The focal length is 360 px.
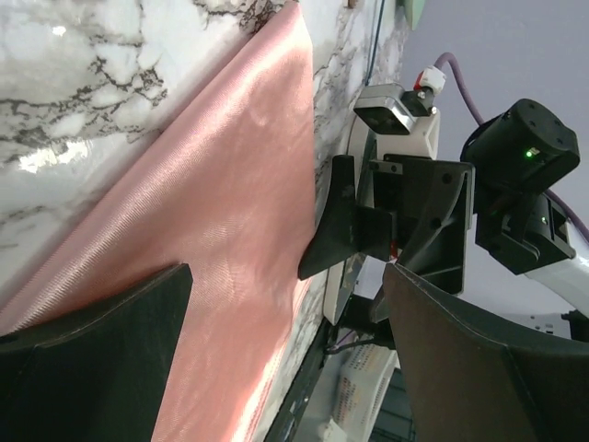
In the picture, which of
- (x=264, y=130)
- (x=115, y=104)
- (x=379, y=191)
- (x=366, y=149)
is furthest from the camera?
(x=366, y=149)

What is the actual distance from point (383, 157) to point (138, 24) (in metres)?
0.263

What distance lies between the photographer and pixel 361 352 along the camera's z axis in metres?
0.959

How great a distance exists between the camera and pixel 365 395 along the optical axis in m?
0.889

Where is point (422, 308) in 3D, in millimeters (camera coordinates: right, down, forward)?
(35, 23, 101)

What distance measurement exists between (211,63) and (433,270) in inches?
8.41

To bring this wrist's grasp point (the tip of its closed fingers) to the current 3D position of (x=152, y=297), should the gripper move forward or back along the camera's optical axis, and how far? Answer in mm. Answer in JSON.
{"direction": "back", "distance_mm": 36}

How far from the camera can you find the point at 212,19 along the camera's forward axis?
0.133 m

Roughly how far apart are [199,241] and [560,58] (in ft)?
2.509

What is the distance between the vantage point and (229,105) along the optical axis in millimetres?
146

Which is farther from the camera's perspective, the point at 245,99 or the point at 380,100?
the point at 380,100

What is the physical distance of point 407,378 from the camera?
116 mm

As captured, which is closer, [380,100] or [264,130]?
[264,130]

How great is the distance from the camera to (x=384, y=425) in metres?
2.417

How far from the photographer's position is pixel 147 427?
0.111m

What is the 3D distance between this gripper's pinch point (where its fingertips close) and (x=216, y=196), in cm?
4.3

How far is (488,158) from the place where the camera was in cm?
31.3

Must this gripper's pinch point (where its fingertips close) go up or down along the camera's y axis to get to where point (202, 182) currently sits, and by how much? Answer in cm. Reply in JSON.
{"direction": "up", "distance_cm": 3.6}

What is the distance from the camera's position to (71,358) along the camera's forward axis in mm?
74

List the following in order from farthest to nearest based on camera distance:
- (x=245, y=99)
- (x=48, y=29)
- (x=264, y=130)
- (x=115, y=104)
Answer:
(x=264, y=130), (x=245, y=99), (x=115, y=104), (x=48, y=29)

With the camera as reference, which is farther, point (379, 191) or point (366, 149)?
point (366, 149)

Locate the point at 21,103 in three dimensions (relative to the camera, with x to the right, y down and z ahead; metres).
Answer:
(-0.061, -0.027, 0.079)

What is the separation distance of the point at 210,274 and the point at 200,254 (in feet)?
0.057

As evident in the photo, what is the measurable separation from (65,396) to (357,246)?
31.4cm

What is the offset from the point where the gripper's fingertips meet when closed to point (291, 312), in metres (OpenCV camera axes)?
(0.001, 0.057, 0.163)

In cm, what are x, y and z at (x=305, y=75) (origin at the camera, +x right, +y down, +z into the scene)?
(0.4, -8.1, 19.6)

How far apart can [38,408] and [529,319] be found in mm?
592
